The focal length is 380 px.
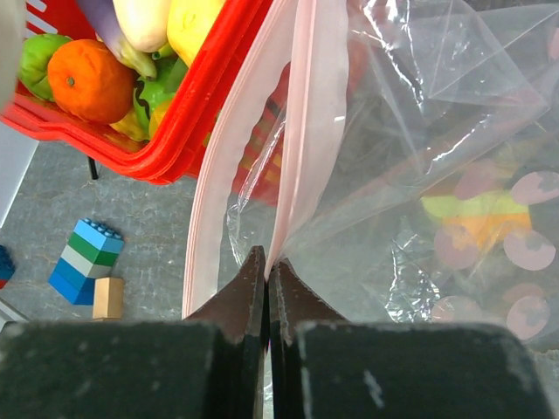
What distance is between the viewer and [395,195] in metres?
0.313

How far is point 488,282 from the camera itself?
1.017ft

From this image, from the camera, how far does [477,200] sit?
12.16 inches

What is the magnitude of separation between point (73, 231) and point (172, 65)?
0.313 meters

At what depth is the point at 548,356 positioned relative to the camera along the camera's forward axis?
0.298 meters

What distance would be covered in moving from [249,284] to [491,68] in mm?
296

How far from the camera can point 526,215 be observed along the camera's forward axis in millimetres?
304

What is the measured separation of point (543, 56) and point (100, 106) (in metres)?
0.361

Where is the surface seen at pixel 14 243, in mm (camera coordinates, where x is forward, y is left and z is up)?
(601, 432, -55)

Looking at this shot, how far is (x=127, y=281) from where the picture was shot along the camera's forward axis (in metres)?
0.486

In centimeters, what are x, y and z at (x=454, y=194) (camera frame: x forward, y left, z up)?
(31.1, -14.3, 1.2)

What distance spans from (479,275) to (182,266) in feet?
1.046

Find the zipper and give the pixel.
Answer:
(314, 131)

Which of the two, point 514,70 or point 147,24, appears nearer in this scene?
point 147,24

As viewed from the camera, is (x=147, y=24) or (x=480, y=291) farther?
(x=480, y=291)

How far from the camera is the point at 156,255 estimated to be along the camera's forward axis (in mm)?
477

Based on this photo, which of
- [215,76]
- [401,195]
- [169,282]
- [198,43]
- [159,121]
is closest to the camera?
[215,76]

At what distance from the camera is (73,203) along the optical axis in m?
0.567
